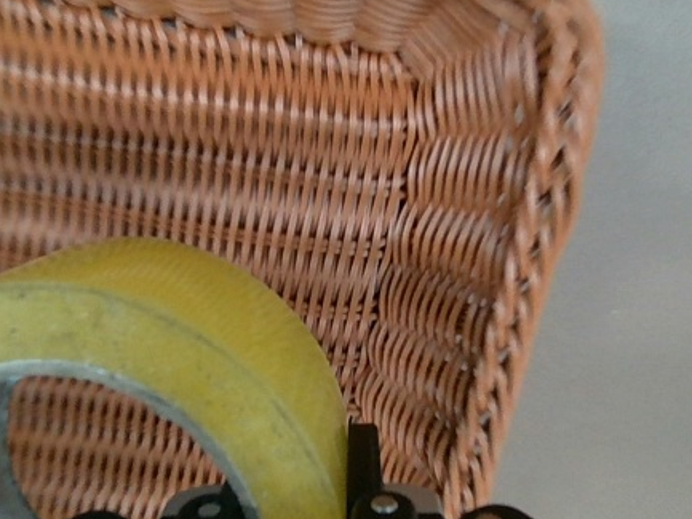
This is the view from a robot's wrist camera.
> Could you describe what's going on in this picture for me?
A close-up view looks down into a brown woven basket with a braided rim, resting on a plain grey surface. A large yellowish roll of tape is at the lower left, with dark gripper parts showing along the bottom edge.
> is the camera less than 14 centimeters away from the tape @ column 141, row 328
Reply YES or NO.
YES.
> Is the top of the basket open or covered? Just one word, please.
Open
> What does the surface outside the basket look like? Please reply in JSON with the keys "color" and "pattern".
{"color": "grey", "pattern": "plain"}
